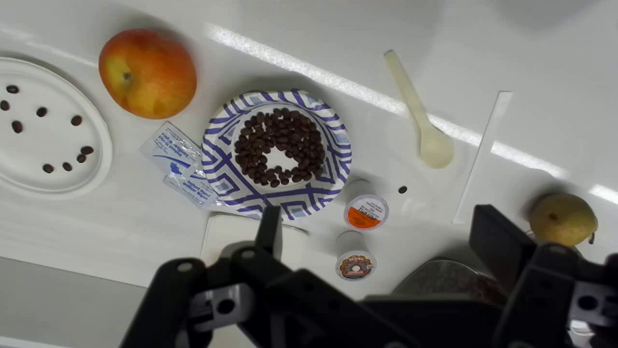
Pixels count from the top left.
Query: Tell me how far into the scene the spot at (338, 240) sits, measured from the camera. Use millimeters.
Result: 449 mm
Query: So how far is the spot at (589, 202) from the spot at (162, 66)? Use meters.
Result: 0.513 m
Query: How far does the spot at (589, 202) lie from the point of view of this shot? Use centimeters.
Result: 44.8 cm
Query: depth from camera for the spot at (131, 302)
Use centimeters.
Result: 46.1 cm
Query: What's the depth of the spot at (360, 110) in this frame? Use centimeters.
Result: 36.9 cm
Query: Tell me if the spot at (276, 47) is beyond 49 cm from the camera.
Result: No
